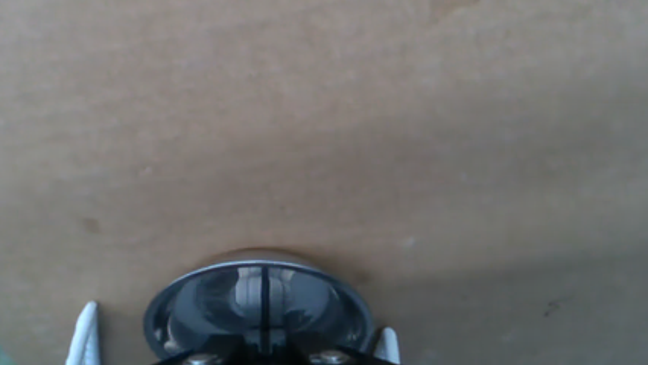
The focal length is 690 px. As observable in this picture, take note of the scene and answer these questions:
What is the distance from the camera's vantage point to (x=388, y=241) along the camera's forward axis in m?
0.228

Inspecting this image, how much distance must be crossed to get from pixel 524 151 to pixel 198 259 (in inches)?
4.28

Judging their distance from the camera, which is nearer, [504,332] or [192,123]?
[192,123]

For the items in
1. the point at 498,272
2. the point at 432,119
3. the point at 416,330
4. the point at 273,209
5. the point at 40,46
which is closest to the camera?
the point at 40,46

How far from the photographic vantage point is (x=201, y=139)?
0.195 meters

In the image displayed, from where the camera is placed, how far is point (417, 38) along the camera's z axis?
17.5 cm

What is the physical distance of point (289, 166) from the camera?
0.204m

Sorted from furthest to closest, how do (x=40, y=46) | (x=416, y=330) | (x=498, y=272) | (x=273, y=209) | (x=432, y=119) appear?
1. (x=416, y=330)
2. (x=498, y=272)
3. (x=273, y=209)
4. (x=432, y=119)
5. (x=40, y=46)

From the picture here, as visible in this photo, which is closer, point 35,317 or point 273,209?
point 273,209

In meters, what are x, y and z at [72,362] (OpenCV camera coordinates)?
(-0.085, 0.061, 0.231)

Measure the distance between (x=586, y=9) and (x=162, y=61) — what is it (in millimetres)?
107

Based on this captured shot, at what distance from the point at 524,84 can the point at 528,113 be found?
10 millimetres

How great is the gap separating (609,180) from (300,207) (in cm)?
9.3

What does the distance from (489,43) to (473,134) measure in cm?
3.1

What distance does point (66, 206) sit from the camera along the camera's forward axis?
21.2 cm

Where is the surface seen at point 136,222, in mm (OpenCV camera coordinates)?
(-60, 13, 218)

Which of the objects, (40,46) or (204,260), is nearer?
(40,46)

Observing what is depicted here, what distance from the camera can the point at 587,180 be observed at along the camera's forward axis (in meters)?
0.213

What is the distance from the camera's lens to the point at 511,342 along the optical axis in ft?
0.895

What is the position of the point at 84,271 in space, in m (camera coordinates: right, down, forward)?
(-0.083, 0.031, 0.235)

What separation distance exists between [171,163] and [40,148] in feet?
0.124

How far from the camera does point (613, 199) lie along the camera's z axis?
220 mm

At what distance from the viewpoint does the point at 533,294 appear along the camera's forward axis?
0.252 m
